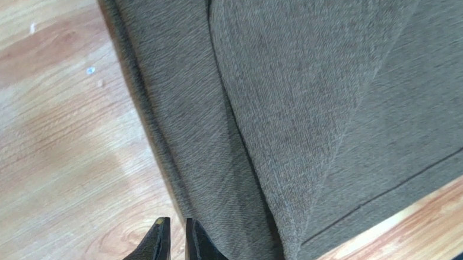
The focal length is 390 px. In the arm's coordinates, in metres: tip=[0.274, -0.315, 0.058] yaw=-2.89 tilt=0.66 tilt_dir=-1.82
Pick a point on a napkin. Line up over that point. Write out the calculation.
Napkin: at (330, 79)
Going straight down, the gripper lands at: (145, 190)
Error right in the picture: about 0.103 m
Error up in the picture: about 0.053 m
Picture right, in the arm's axes = (cos(yaw), sin(yaw)) = (cos(-2.89), sin(-2.89)) = (-0.969, -0.249)
Picture up, in the arm's axes = (-sin(yaw), cos(yaw)) = (0.249, -0.969)
Move = error right * picture right + error up * picture up = 0.103 * (-0.969, -0.249) + 0.053 * (0.249, -0.969) = (-0.087, -0.077) m
Goal = tip + move = (0.274, -0.315) + (-0.087, -0.077) = (0.187, -0.392) m
Length of the move = sqrt((-0.087)^2 + (-0.077)^2) = 0.116 m
Lined up before the move (within 0.02 m)? 0.116 >= 0.02, so no
